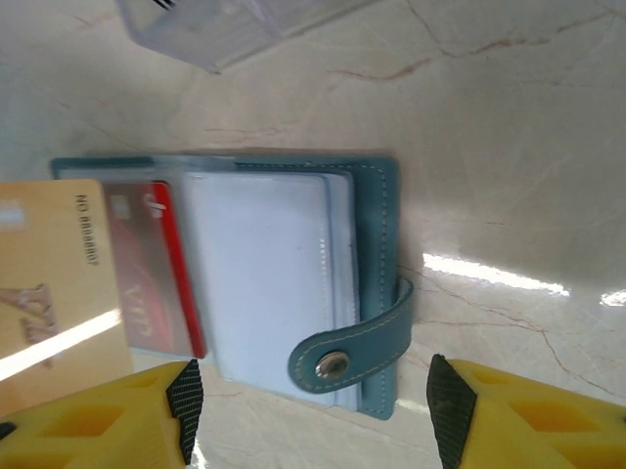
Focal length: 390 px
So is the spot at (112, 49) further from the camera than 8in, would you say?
no
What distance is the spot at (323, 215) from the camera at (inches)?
approx. 5.0in
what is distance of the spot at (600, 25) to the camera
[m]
approx. 0.087m
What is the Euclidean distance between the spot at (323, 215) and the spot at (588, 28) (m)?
approx. 0.082m
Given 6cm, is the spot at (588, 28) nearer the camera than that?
no
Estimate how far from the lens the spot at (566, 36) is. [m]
approx. 0.090m
